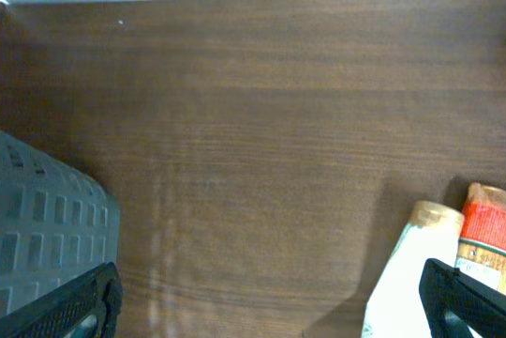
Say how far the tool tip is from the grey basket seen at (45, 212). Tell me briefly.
I estimate 24.2 cm.
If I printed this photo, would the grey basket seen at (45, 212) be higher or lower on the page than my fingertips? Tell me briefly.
In the photo, the grey basket seen at (45, 212) appears higher than the fingertips.
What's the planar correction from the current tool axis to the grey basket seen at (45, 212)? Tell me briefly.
Move 18.7 cm to the left and 6.9 cm down.
